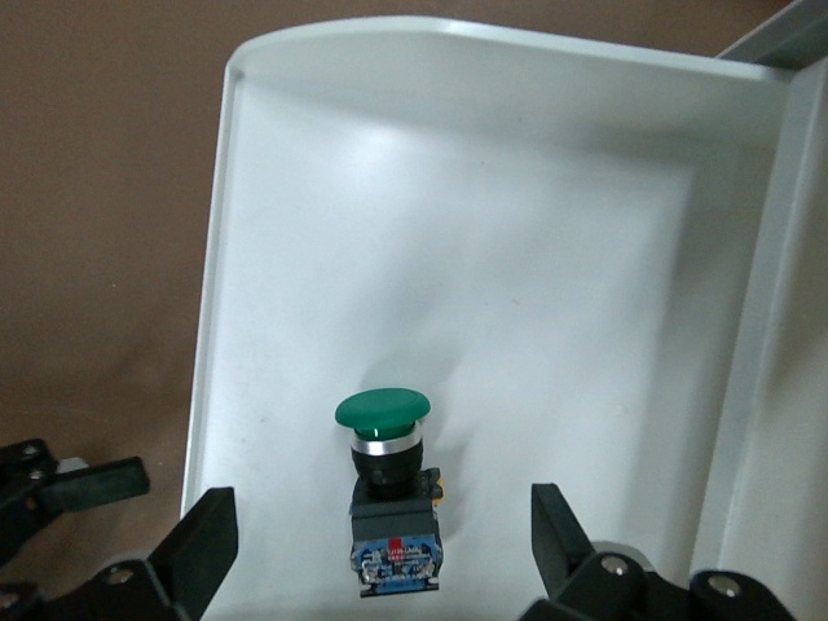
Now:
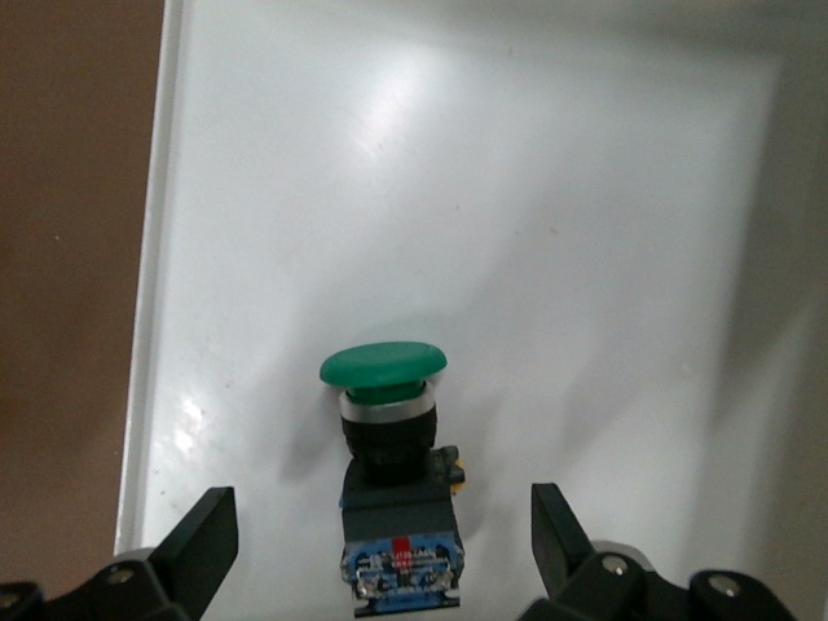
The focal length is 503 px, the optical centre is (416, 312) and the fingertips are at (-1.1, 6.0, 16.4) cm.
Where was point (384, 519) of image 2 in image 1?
[383, 524]
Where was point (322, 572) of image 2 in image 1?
[335, 563]
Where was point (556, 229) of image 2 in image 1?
[518, 300]
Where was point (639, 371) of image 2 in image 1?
[583, 410]
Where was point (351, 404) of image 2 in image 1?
[358, 439]
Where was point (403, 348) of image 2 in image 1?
[397, 396]
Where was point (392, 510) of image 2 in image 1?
[389, 518]
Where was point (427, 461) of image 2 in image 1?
[415, 480]
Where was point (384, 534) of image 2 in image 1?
[383, 536]
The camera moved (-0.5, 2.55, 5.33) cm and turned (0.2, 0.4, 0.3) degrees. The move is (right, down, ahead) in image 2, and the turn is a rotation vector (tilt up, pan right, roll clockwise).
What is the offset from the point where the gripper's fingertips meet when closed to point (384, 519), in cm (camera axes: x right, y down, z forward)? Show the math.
In image 1: (383, 524)
Lens distortion: small
Corrected for the turn = (383, 524) rotated by (-0.2, -0.4, -0.3) degrees = (381, 526)
Shift in y = 526 - 519 = 7 px, too small to triangulate
Depth ≈ 15.1 cm
Right of the camera = (x - centre x) × depth / focal length = (384 - 416) × 15.1 / 503 = -1.0 cm
Down from the camera = (y - centre y) × depth / focal length = (519 - 312) × 15.1 / 503 = 6.2 cm
From the fingertips = (right, down, depth) - fingertips = (-1.0, 6.2, 15.1) - (-1.1, 6.0, 16.4) = (0.1, 0.2, -1.3) cm
Between the fingers? yes
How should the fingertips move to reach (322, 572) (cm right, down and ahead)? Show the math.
In image 1: (335, 563)
Lens distortion: small, but the shift is too small to rely on once the turn is undone
Depth ≈ 19.0 cm
Right of the camera = (x - centre x) × depth / focal length = (322 - 416) × 19.0 / 503 = -3.6 cm
Down from the camera = (y - centre y) × depth / focal length = (572 - 312) × 19.0 / 503 = 9.8 cm
From the fingertips = (right, down, depth) - fingertips = (-3.6, 9.8, 19.0) - (-1.1, 6.0, 16.4) = (-2.5, 3.8, 2.6) cm
Between the fingers? no
